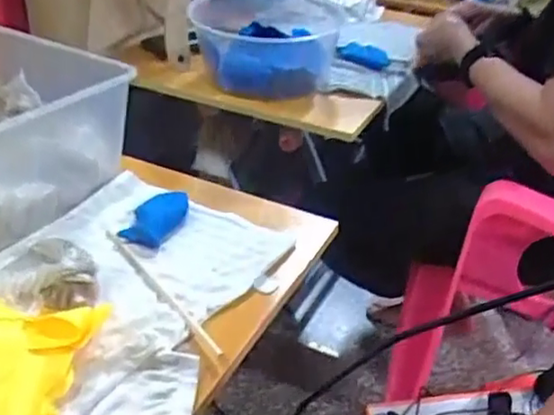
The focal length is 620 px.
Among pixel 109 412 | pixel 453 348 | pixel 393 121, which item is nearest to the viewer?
pixel 109 412

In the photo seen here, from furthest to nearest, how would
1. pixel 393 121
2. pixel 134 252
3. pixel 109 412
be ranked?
pixel 393 121 → pixel 134 252 → pixel 109 412

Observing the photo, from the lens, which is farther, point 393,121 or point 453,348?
point 453,348

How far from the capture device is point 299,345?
1.24 meters

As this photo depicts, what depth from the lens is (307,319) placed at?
49.76 inches

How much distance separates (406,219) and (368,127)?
0.25 m

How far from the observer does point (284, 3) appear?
3.788 ft

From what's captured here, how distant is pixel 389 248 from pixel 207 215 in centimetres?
51.0

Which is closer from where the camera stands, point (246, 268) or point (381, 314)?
point (246, 268)

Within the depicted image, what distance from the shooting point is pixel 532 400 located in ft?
2.89

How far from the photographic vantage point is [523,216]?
31.44 inches

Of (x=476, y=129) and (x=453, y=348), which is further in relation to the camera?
(x=453, y=348)

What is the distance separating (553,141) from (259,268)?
408mm

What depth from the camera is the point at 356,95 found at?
91.9 centimetres

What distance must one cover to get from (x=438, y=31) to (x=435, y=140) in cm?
18.0

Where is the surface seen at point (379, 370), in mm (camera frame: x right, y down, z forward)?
(188, 298, 1124)

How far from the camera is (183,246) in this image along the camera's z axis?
65.7 centimetres

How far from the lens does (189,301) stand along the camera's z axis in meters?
0.58

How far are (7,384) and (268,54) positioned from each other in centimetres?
52.4

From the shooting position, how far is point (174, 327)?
1.815 feet

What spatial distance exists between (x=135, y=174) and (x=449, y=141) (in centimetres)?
52.1

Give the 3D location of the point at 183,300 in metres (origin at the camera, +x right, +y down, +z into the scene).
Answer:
(-0.086, 0.086, 0.582)

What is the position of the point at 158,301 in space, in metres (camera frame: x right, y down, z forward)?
(-0.110, 0.087, 0.585)
